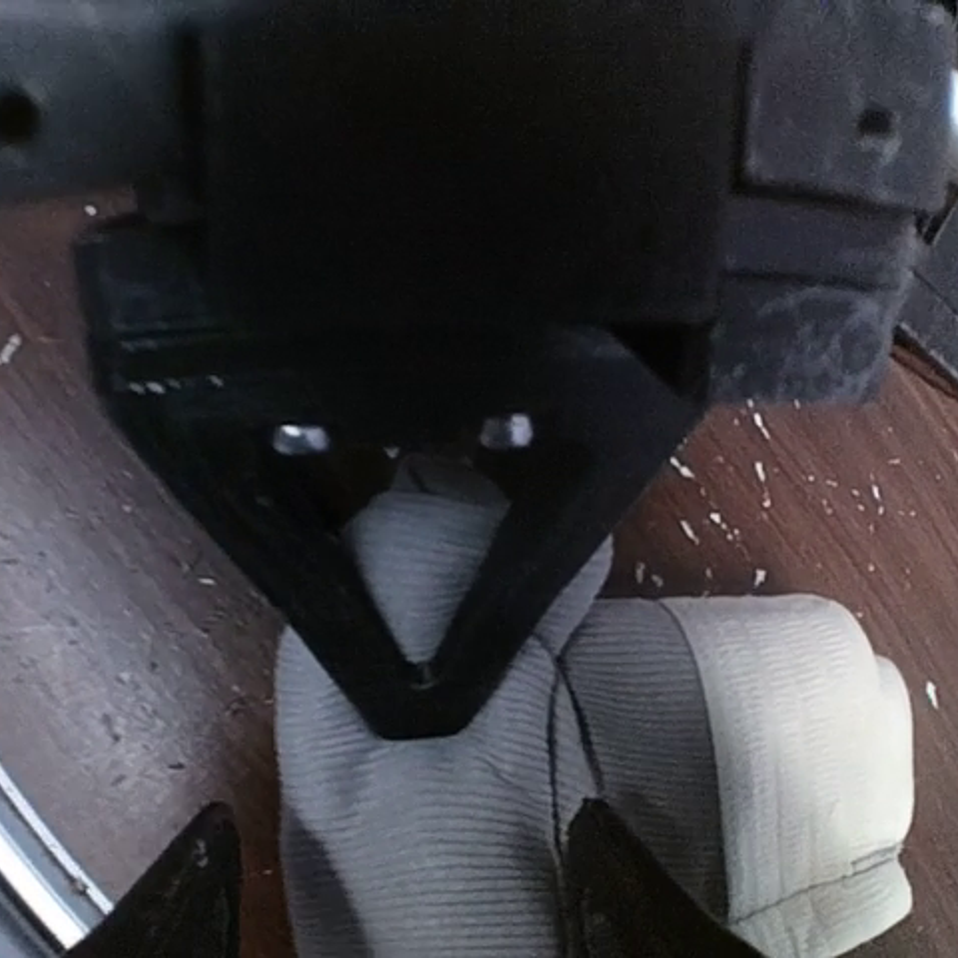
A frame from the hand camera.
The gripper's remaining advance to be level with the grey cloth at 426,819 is 0.3 inches.
